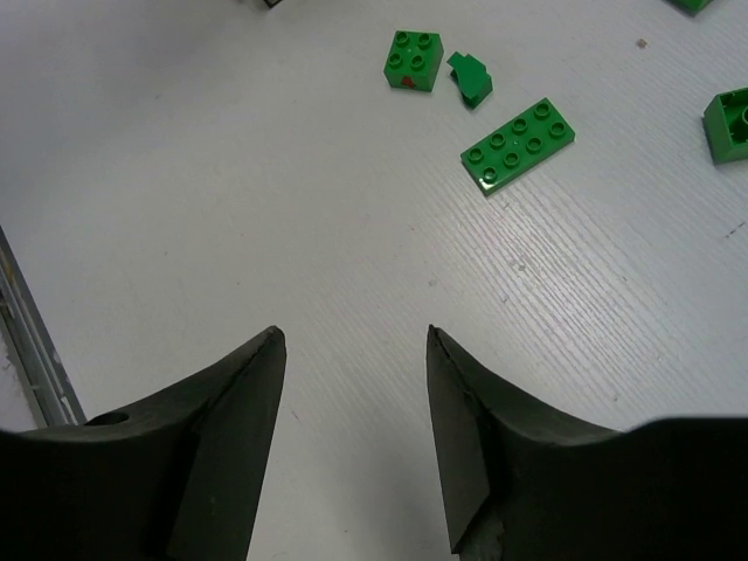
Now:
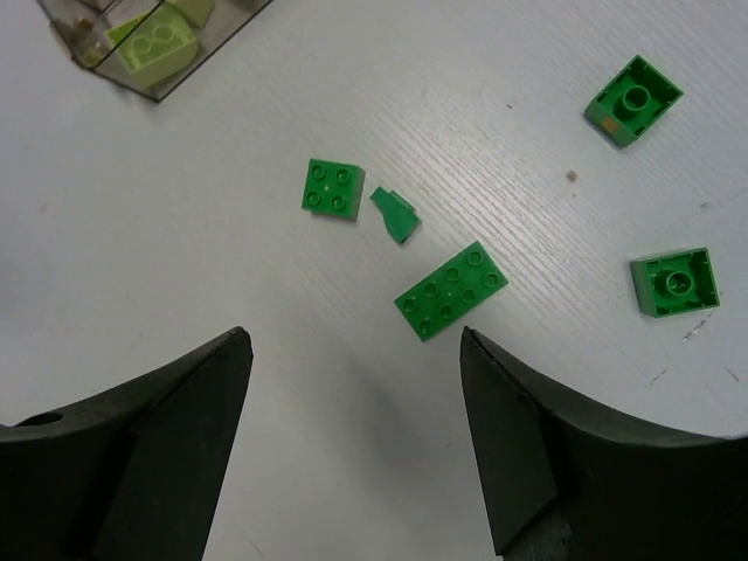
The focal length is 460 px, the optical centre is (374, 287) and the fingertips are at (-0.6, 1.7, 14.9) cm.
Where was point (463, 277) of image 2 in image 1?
[530, 128]
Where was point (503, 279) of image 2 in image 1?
[569, 130]
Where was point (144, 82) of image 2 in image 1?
out of view
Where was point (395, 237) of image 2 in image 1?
[467, 100]
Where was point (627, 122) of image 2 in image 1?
out of view
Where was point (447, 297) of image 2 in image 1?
[512, 146]
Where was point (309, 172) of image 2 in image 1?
[394, 39]
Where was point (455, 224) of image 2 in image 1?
[524, 89]
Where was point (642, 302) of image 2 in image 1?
[715, 153]
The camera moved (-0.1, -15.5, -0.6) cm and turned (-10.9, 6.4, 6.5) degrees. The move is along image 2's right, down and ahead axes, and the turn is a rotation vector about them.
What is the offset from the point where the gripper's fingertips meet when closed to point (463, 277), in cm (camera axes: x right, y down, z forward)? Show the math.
In image 1: (530, 128)
Lens distortion: small
With the camera's turn undone = (530, 128) rotated by (10.9, -6.4, -6.5) degrees = (461, 13)
Disparity in y = 13 - 277 = -264 px
Pixels from centre = 13 - 287 = -274 px
Depth = (focal length × move down - pixels from centre × move ahead) / disparity = (460 × (-15.5) - (-274) × (-0.6)) / (-264) = (-7130 - 164.4) / (-264) = -7294.4 / (-264) = 27.6 cm
Right of the camera = (x - centre x) × depth / focal length = (463 - 374) × 27.6 / 460 = 5.3 cm
Down from the camera = (y - centre y) × depth / focal length = (277 - 287) × 27.6 / 460 = -0.6 cm
From the fingertips = (right, down, depth) - fingertips = (5.3, -0.6, 27.6) - (-0.6, 1.7, 14.9) = (5.9, -2.3, 12.7) cm
Would closing now pinch that exact spot? no
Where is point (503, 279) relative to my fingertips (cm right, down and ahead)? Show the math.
In image 1: (569, 130)
Lens distortion: small
With the camera's turn undone = (569, 130) rotated by (10.9, -6.4, -6.5) degrees = (501, 13)
Disparity in y = 13 - 279 = -266 px
Pixels from centre = 13 - 287 = -274 px
Depth = (focal length × move down - pixels from centre × move ahead) / disparity = (460 × (-15.5) - (-274) × (-0.6)) / (-266) = (-7130 - 164.4) / (-266) = -7294.4 / (-266) = 27.4 cm
Right of the camera = (x - centre x) × depth / focal length = (503 - 374) × 27.4 / 460 = 7.7 cm
Down from the camera = (y - centre y) × depth / focal length = (279 - 287) × 27.4 / 460 = -0.5 cm
From the fingertips = (right, down, depth) - fingertips = (7.7, -0.5, 27.4) - (-0.6, 1.7, 14.9) = (8.3, -2.2, 12.5) cm
Would closing now pinch that exact spot? no
